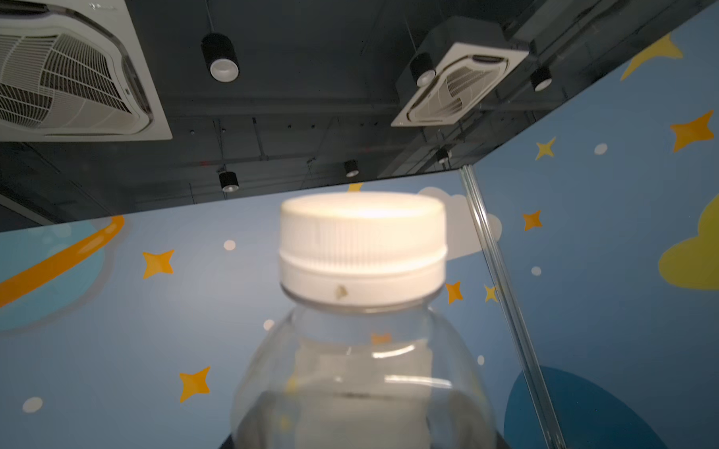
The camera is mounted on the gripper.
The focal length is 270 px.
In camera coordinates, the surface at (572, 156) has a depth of 26.2 inches.
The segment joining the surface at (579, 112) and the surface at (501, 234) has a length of 12.9 inches.
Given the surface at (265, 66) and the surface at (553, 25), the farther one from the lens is the surface at (553, 25).
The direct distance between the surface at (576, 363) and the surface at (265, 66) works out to 90.1 inches.
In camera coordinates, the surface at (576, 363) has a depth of 26.5 inches.
